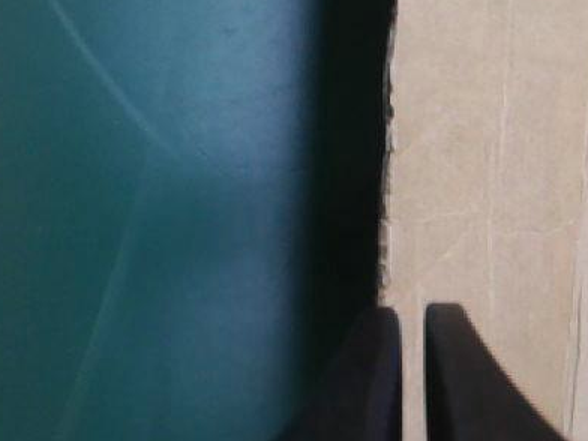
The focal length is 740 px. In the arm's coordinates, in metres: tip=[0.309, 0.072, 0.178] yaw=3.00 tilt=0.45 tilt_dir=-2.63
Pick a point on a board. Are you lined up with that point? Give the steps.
Board: at (501, 143)
Where the gripper would land: (284, 248)
Gap right in the picture: about 0.069 m
Gap up in the picture: about 0.027 m
Picture right, in the arm's axes = (cos(yaw), sin(yaw)) = (cos(3.00), sin(3.00)) = (-0.990, 0.141)
Picture up, in the arm's axes = (-sin(yaw), cos(yaw)) = (-0.141, -0.990)
Move = gap right * picture right + gap up * picture up = 0.069 * (-0.990, 0.141) + 0.027 * (-0.141, -0.990) = (-0.072, -0.017) m
New position = tip + move = (0.309, 0.072) + (-0.072, -0.017) = (0.237, 0.055) m
Distance to move = sqrt((-0.072)^2 + (-0.017)^2) = 0.074 m
Lined up (within 0.02 m)? 0.074 >= 0.02, so no
